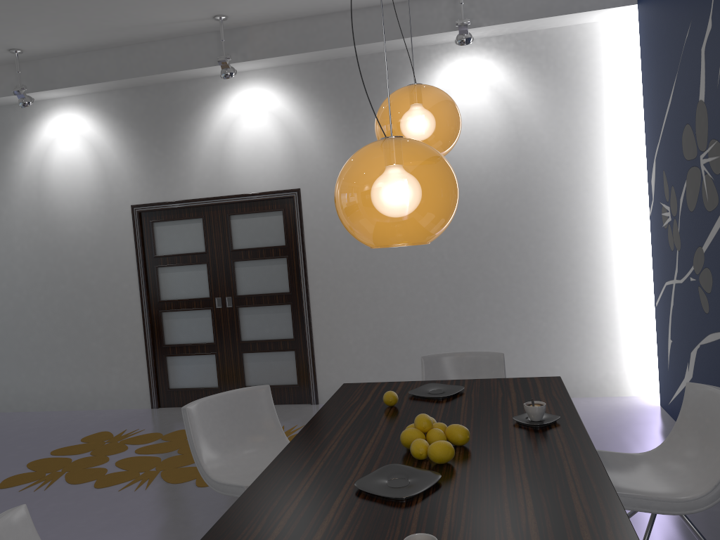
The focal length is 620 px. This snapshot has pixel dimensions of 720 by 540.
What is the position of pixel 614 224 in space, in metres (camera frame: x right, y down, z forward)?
(2.17, -0.39, 5.32)

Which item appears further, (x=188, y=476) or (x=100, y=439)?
(x=100, y=439)

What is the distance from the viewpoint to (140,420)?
5.89 meters

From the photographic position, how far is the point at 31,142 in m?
6.39

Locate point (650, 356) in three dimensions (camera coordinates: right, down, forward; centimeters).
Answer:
(248, 74, 533)

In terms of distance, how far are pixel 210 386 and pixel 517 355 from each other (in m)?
2.99

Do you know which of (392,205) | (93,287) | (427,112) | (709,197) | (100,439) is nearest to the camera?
(392,205)

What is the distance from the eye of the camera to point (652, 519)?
2.52 metres

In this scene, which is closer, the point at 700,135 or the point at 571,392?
the point at 700,135

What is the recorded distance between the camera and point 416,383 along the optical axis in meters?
3.23

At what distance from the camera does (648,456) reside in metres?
2.77

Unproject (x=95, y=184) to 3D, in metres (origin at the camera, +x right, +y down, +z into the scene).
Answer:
(-2.66, -0.86, 6.27)

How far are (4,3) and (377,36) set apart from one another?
113 inches

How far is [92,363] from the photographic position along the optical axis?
642cm

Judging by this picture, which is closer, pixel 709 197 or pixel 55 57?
pixel 709 197

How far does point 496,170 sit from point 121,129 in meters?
3.66

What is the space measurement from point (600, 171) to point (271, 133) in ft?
9.72

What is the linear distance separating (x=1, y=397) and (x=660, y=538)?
6438 millimetres

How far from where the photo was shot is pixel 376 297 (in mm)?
5778

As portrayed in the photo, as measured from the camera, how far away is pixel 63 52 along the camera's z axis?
5.82 metres

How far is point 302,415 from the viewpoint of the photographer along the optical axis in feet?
18.4

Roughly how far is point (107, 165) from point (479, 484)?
5.48m

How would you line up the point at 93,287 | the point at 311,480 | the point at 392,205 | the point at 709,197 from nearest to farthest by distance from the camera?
the point at 392,205, the point at 311,480, the point at 709,197, the point at 93,287
